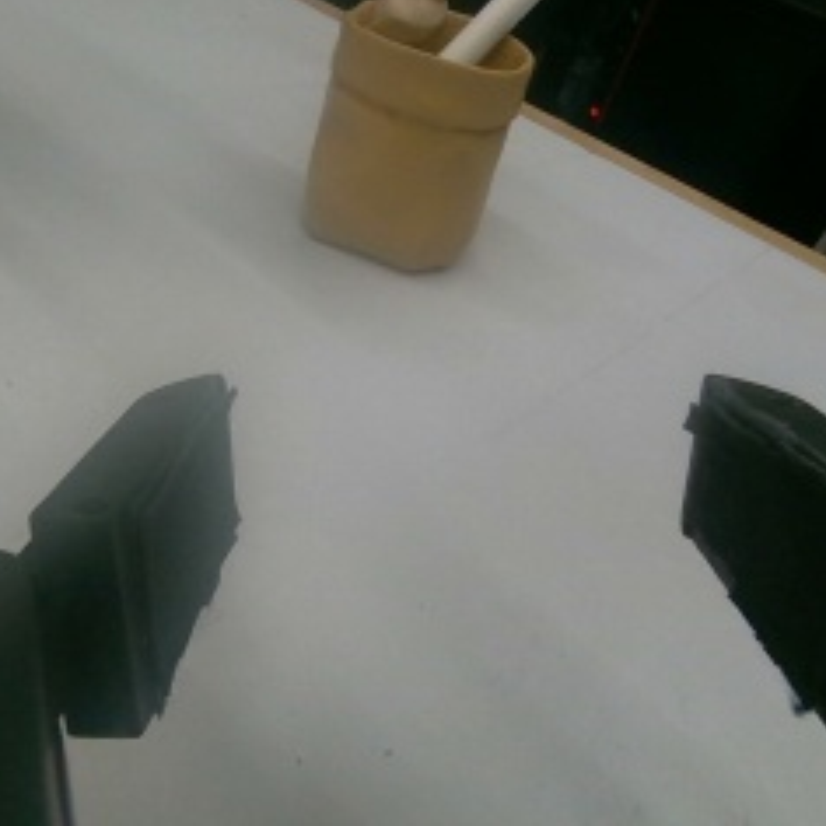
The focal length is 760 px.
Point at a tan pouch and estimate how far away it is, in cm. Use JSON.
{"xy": [421, 110], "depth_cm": 24.3}
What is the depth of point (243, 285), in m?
0.248
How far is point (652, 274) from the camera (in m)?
0.345
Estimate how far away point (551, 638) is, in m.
0.170
